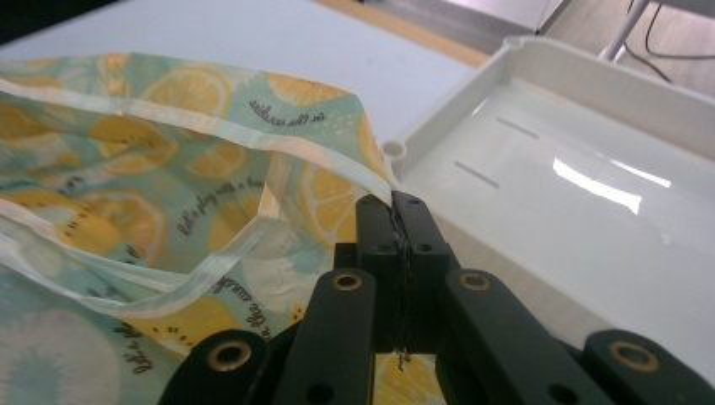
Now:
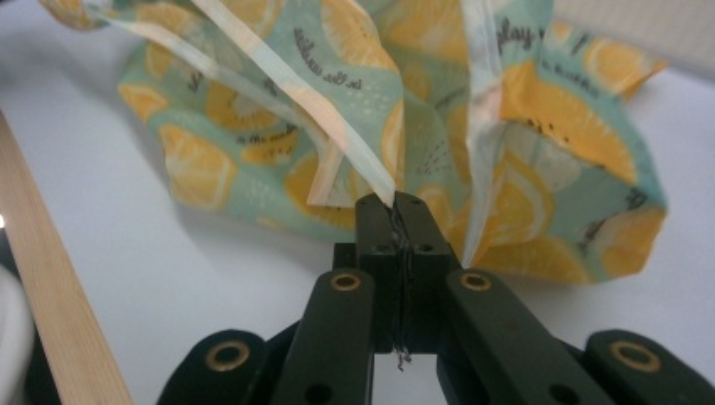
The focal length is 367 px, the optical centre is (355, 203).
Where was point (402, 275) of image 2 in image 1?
on the gripper
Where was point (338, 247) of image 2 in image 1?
on the gripper
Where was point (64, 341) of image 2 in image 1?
out of view
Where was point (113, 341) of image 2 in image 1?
out of view
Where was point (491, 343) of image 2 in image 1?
on the gripper
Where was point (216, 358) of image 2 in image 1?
on the gripper
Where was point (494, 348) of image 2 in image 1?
on the gripper
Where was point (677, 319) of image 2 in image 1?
out of view
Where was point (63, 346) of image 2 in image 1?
out of view
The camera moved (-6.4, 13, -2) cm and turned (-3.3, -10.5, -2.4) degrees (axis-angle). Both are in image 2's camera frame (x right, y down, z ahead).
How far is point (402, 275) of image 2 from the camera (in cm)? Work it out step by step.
Same point in image 1: it moves with the camera, so can't triangulate
Estimated depth ≈ 8.2 cm
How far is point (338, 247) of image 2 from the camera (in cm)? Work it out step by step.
Same point in image 1: it moves with the camera, so can't triangulate
Estimated depth ≈ 9.6 cm
